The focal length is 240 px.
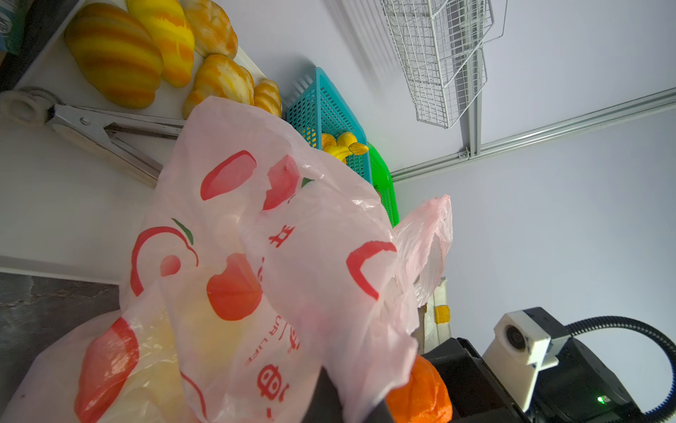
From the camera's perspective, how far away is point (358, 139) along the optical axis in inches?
26.17

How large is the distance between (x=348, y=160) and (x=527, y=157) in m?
0.597

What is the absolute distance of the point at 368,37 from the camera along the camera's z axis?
459mm

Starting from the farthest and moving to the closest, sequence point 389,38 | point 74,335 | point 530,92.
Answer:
point 530,92
point 389,38
point 74,335

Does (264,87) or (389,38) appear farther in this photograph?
(389,38)

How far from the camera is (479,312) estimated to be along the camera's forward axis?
735mm

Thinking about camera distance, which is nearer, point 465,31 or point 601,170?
point 465,31

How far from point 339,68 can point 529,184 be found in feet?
2.243

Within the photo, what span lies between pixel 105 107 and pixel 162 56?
0.281 ft

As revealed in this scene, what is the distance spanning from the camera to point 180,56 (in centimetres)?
28.6

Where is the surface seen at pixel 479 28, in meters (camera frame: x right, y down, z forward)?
(0.242, -0.295, 0.417)

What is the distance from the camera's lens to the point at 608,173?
677mm

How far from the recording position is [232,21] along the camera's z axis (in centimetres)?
40.6

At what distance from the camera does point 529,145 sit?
772 millimetres

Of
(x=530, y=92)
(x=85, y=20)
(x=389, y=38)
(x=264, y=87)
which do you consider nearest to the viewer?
(x=85, y=20)

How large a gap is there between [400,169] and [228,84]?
2.356ft

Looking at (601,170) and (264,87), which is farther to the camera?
(601,170)

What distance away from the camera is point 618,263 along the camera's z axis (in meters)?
0.628

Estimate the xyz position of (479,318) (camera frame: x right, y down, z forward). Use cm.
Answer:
(42.5, 31.8, 73.1)

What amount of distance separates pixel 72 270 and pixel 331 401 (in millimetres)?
253

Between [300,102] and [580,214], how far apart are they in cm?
82.9

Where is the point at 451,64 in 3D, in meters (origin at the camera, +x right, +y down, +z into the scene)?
(0.236, -0.287, 0.509)

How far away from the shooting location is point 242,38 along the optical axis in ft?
1.420
